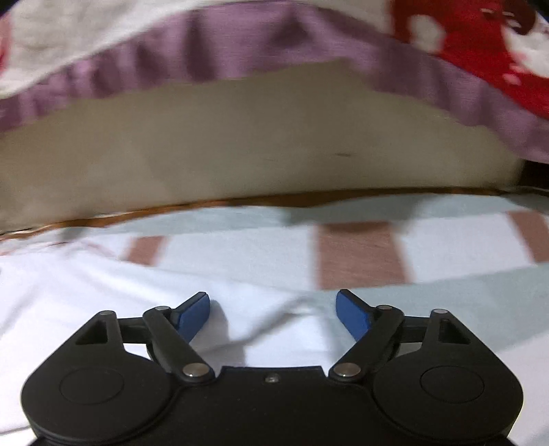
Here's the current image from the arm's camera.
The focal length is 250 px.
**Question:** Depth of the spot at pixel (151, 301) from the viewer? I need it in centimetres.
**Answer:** Around 17.2 centimetres

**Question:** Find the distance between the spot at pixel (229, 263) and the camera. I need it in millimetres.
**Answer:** Around 196 millimetres

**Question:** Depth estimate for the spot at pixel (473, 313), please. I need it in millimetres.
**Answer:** Around 126 millimetres

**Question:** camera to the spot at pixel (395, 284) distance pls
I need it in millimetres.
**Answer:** Around 158 millimetres

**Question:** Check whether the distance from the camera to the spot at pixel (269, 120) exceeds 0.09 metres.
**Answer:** Yep

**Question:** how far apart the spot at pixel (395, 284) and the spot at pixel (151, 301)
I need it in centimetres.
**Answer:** Around 17.3 centimetres

